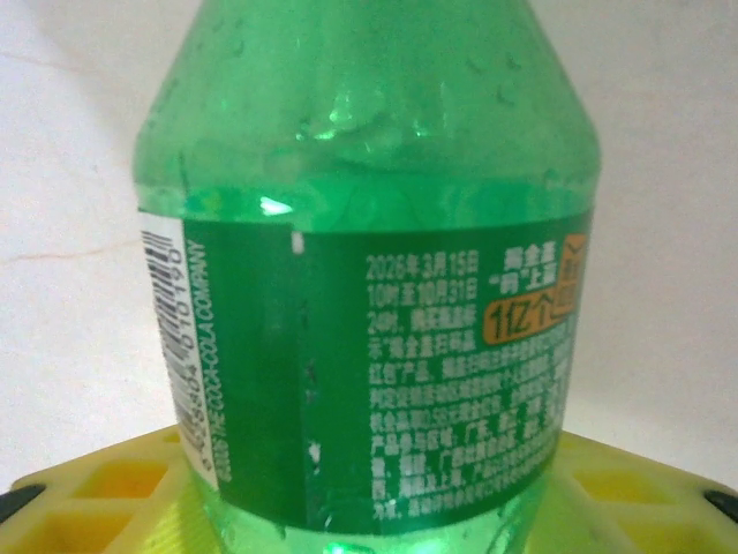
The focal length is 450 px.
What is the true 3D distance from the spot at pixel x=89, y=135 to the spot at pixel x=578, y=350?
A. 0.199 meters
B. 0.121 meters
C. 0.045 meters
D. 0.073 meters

B

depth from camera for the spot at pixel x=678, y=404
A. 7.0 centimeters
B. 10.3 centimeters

B

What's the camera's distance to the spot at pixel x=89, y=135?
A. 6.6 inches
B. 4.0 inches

B

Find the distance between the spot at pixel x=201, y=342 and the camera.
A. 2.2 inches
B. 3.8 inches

A

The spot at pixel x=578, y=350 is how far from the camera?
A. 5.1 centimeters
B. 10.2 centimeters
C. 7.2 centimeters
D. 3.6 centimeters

B

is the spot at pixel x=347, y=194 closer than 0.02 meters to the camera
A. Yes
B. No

B

